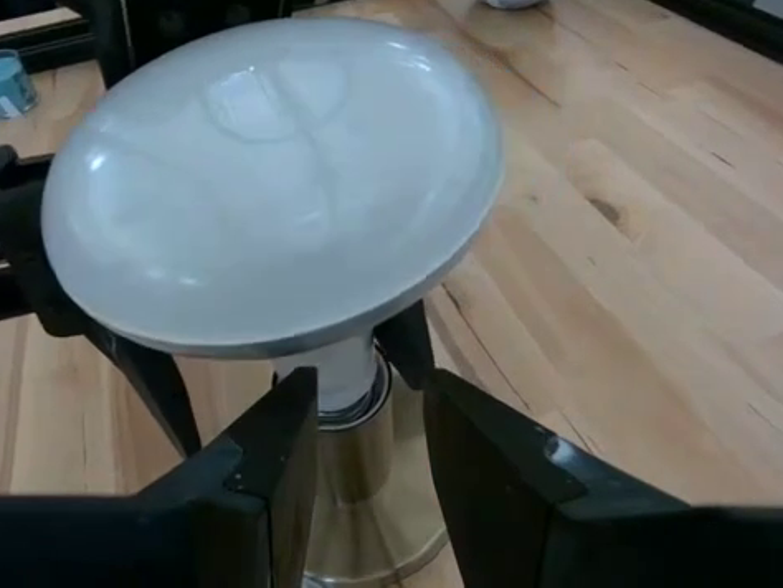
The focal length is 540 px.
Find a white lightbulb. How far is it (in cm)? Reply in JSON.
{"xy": [271, 175], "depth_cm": 10.6}
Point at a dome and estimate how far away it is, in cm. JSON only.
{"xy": [192, 346], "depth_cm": 9.6}
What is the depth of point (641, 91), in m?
0.411
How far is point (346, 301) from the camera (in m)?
0.096
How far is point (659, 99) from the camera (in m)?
0.402
